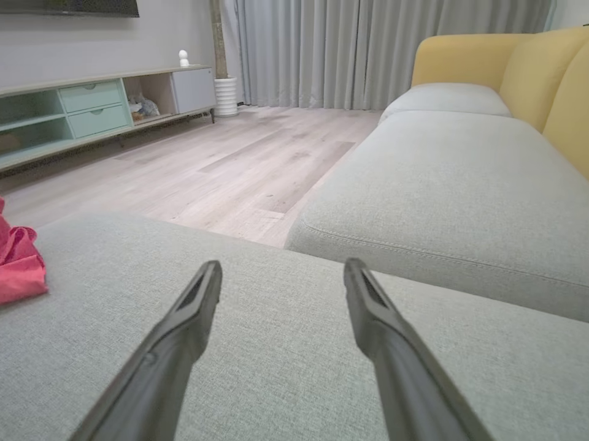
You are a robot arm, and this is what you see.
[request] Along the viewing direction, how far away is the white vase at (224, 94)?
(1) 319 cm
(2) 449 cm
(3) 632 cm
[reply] 1
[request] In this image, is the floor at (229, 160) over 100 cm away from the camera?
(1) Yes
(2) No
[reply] 1
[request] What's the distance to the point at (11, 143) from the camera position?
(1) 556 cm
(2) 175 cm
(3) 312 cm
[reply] 2
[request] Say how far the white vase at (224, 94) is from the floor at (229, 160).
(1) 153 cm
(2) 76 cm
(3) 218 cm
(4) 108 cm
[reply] 1
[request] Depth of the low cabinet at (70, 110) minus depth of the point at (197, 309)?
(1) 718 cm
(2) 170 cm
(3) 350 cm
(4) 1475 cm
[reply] 2
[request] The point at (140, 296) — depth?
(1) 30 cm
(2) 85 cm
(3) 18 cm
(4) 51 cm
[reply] 1
